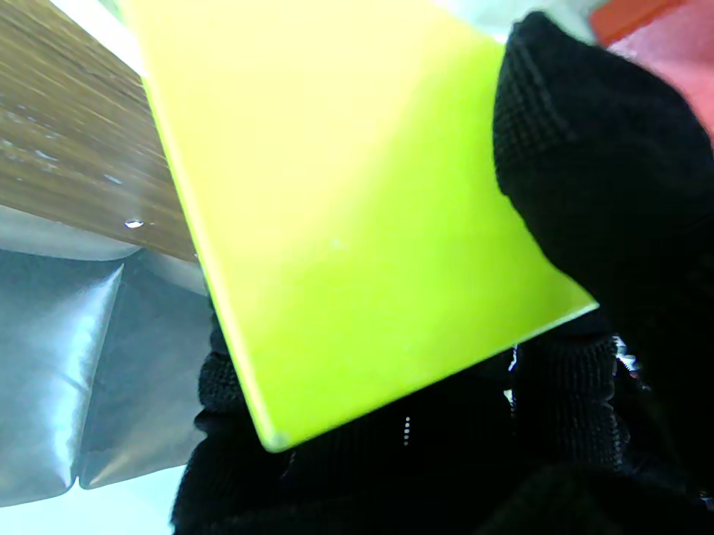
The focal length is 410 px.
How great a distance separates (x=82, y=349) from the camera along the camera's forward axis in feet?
1.251

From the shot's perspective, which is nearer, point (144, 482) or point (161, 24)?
point (161, 24)

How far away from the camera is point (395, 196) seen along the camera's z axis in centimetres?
9.3

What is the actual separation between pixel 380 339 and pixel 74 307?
37.6 centimetres

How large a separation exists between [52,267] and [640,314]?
0.424 meters

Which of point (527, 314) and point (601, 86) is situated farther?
point (527, 314)

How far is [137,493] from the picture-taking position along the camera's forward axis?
42.5 cm

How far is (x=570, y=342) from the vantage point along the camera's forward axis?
11.4cm

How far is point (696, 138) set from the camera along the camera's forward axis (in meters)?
0.058

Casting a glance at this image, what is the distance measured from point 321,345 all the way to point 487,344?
41mm

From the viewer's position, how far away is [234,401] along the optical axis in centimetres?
11.7

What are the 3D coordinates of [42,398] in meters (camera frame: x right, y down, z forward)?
(-0.245, 0.103, 0.353)

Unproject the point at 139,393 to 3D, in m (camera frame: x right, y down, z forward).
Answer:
(-0.207, 0.122, 0.422)

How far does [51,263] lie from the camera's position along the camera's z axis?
36.6 centimetres

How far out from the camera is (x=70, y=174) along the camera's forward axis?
0.647ft

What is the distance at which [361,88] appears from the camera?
0.291 ft

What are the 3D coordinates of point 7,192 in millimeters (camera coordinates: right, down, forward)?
(-180, -39, 234)

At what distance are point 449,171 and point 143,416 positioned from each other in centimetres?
43.5

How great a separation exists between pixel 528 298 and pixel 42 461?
0.405 m

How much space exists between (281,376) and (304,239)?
29 millimetres

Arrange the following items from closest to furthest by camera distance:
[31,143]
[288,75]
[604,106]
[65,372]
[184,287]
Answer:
1. [604,106]
2. [288,75]
3. [31,143]
4. [65,372]
5. [184,287]

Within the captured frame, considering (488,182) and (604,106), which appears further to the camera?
(488,182)

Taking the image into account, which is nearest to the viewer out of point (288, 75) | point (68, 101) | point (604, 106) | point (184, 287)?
point (604, 106)
